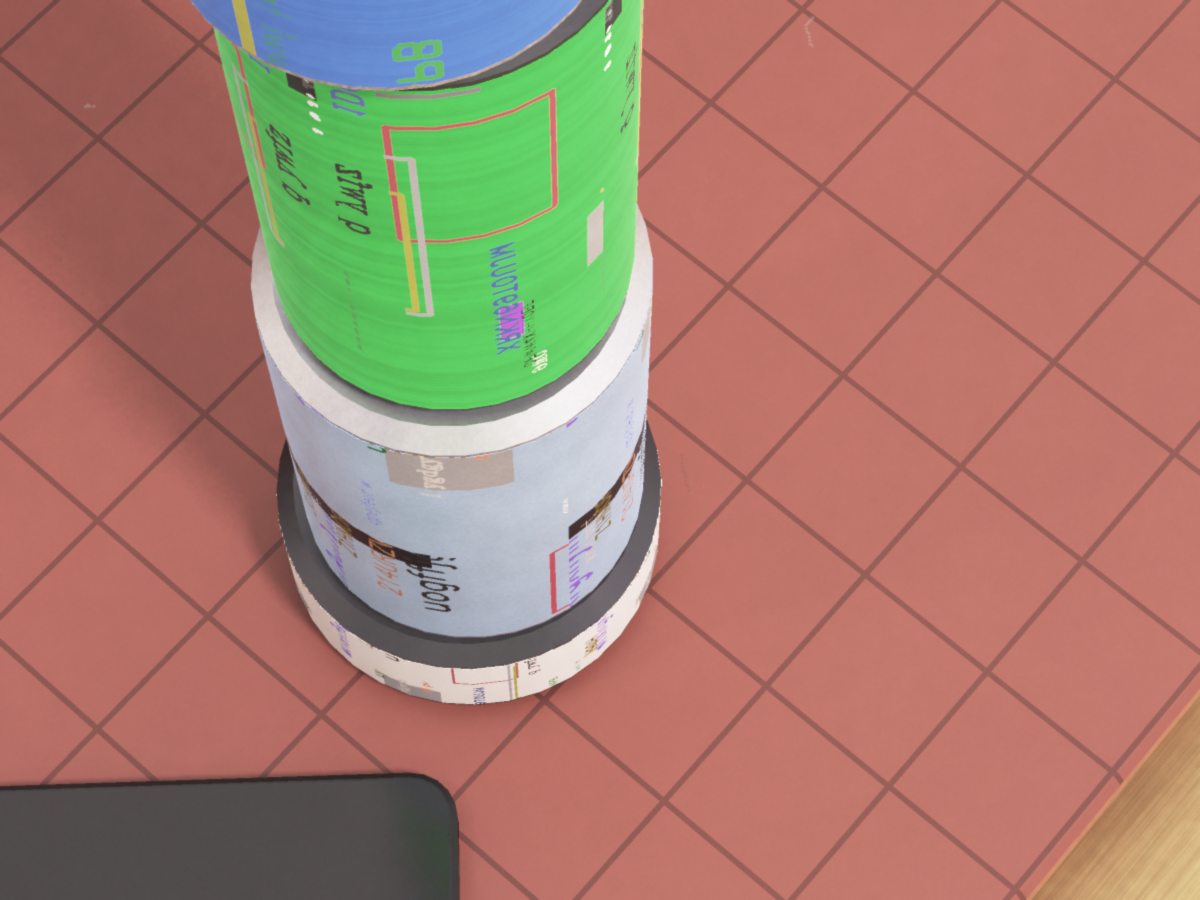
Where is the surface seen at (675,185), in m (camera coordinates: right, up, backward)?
(0.018, 0.064, -0.679)

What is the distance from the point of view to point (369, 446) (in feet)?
1.65

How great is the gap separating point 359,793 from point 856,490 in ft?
0.45

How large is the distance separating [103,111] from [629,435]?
8.20 inches

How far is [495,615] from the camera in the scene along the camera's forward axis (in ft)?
1.91

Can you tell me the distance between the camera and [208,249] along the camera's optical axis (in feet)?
2.21

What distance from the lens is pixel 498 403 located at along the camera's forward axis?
49.3cm

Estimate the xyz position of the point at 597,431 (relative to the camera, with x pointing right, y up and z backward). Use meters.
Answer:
(0.000, 0.003, -0.519)

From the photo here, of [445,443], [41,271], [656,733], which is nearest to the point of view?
[445,443]

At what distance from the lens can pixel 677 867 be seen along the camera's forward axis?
2.016ft

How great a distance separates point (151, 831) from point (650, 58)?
228 mm

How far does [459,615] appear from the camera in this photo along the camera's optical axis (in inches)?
22.84

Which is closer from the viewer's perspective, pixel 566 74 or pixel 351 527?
pixel 566 74

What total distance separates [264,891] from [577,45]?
267mm

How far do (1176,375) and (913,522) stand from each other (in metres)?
0.07

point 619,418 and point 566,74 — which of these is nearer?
point 566,74

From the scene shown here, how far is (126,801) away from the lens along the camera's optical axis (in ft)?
2.01

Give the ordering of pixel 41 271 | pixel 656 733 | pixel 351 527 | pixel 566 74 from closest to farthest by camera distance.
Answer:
pixel 566 74 → pixel 351 527 → pixel 656 733 → pixel 41 271

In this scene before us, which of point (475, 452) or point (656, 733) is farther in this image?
point (656, 733)

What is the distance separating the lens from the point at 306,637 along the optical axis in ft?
2.08

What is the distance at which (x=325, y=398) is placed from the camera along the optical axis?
1.644 feet

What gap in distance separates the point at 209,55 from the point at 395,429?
224 mm

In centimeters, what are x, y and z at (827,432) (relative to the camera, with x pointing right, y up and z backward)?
(5.3, 0.4, -65.5)
